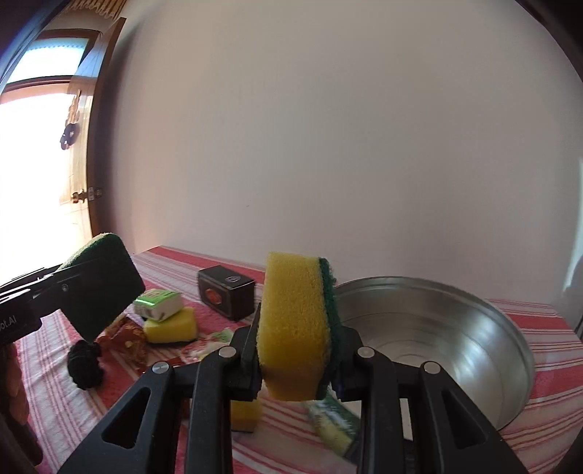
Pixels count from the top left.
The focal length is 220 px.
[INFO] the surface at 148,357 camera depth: 21 cm.
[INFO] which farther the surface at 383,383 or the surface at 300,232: The surface at 300,232.
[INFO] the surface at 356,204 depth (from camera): 42 cm.
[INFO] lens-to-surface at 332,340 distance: 7 cm.
